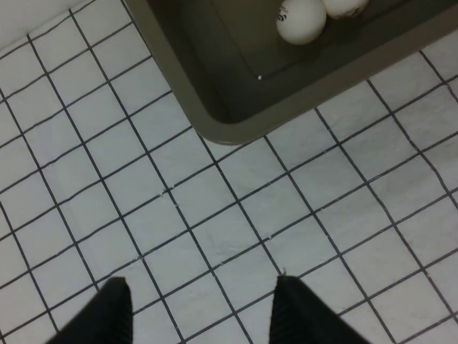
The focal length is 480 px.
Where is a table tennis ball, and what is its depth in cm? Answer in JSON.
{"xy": [300, 23], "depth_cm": 38.7}
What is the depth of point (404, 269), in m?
0.372
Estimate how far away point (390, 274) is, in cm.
37.4
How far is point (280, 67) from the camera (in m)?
0.414
